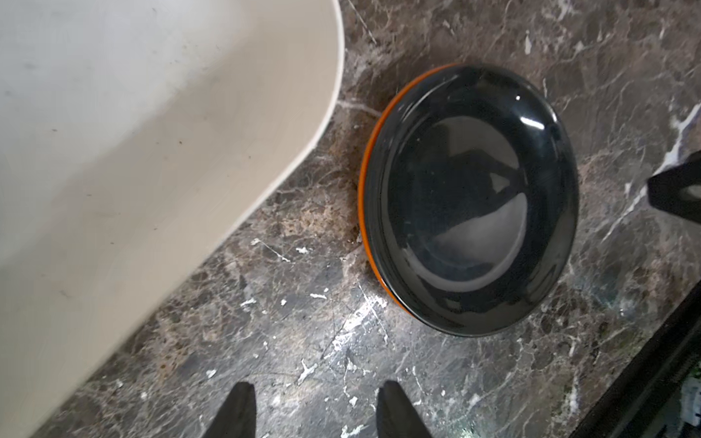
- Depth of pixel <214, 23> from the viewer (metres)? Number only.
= 0.162
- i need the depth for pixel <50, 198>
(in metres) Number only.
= 0.139
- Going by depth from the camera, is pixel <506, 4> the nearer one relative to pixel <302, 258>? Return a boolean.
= false
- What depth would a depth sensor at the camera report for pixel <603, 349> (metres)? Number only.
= 0.290
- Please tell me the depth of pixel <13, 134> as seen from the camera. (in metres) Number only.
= 0.132
